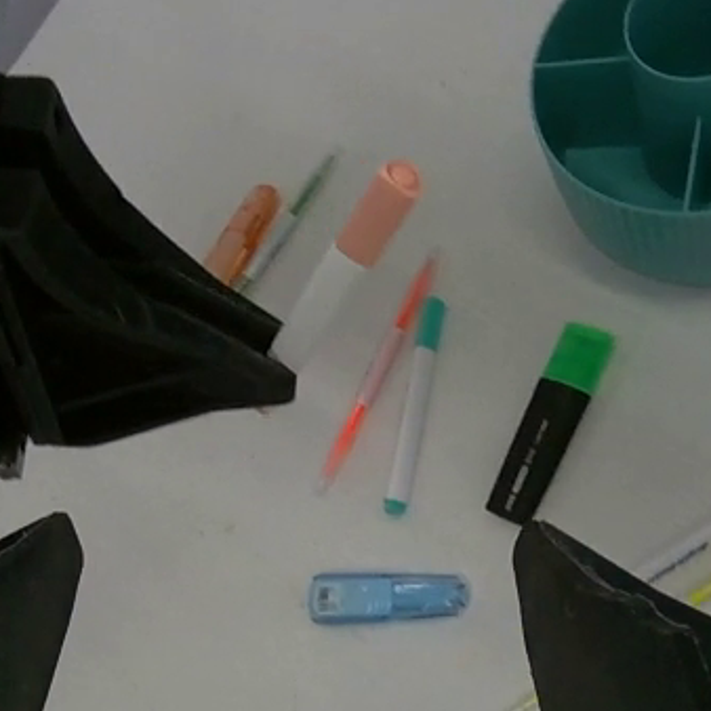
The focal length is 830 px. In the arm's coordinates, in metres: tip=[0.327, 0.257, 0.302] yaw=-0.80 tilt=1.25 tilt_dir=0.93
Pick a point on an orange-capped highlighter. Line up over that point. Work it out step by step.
Orange-capped highlighter: pixel (388, 200)
Where the gripper would land: (570, 655)
Error right in the picture: about 0.001 m
Error up in the picture: about 0.099 m
Picture right, in the arm's axes = (cos(yaw), sin(yaw)) = (cos(-0.80), sin(-0.80)) = (0.697, -0.717)
Picture up, in the arm's axes = (-sin(yaw), cos(yaw)) = (0.717, 0.697)
Move = error right * picture right + error up * picture up = 0.001 * (0.697, -0.717) + 0.099 * (0.717, 0.697) = (0.072, 0.068) m
Target = tip + move = (0.327, 0.257) + (0.072, 0.068) = (0.399, 0.325) m
Length of the move = sqrt(0.072^2 + 0.068^2) = 0.099 m
Lined up before the move (within 0.02 m)? 0.099 >= 0.02, so no
